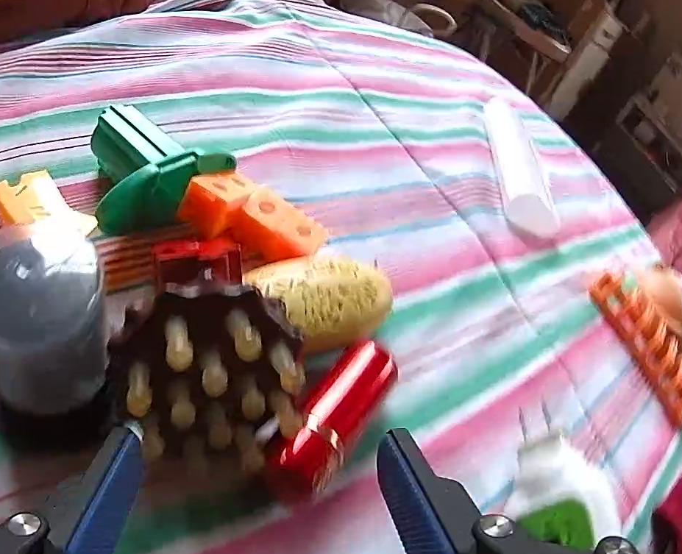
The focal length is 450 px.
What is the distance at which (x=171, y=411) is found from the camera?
11.6 centimetres

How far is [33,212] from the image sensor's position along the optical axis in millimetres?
150

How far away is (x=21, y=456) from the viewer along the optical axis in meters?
0.116

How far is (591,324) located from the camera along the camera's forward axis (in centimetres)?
29.1

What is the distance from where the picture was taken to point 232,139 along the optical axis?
0.846 feet

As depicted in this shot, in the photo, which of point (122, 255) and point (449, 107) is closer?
point (122, 255)

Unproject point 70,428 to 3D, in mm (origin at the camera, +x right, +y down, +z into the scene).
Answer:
(-91, 51, 128)

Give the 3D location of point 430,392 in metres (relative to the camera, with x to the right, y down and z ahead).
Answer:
(0.042, 0.052, 0.201)

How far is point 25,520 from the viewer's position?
5.9cm

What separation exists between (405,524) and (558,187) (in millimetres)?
397

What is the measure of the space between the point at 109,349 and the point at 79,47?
258mm

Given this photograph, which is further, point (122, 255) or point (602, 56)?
point (602, 56)

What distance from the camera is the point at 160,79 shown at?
26.7cm

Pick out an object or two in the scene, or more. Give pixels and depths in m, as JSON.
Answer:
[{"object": "grey lidded jar", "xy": [32, 328], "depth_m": 0.090}, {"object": "brown brush", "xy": [210, 374], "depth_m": 0.117}, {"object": "red cylinder case", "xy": [334, 409], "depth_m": 0.154}, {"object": "striped bedspread", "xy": [268, 93], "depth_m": 0.301}, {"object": "yellow oval brush", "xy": [329, 299], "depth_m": 0.177}]

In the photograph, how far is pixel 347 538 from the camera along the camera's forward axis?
0.476 feet

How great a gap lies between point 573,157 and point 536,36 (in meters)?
1.153

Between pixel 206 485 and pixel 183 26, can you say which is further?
pixel 183 26

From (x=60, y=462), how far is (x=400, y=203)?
0.759 feet
